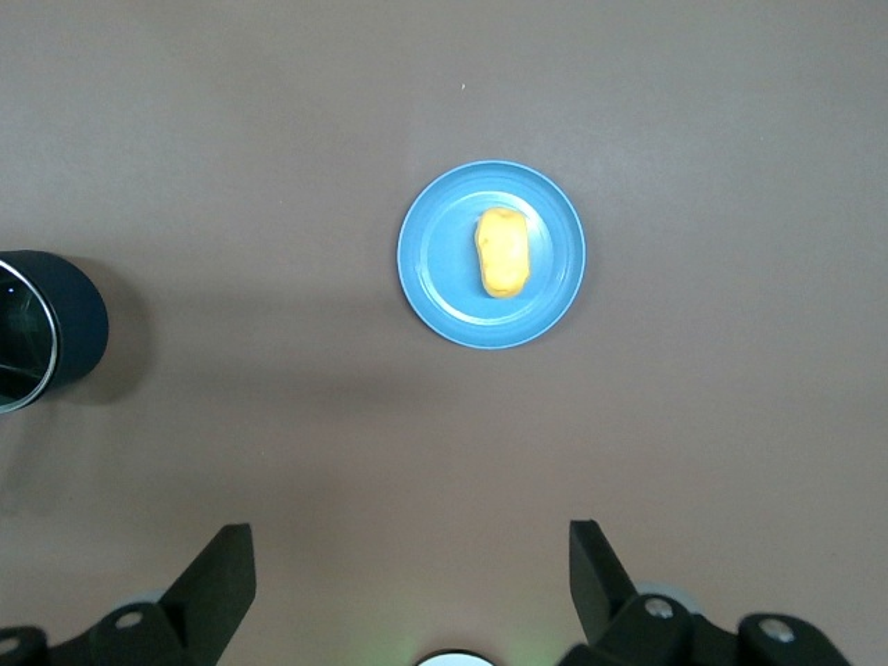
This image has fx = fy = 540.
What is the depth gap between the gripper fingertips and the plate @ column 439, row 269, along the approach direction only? 0.431 meters
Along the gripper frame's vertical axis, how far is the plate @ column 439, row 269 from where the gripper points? up 0.081 meters
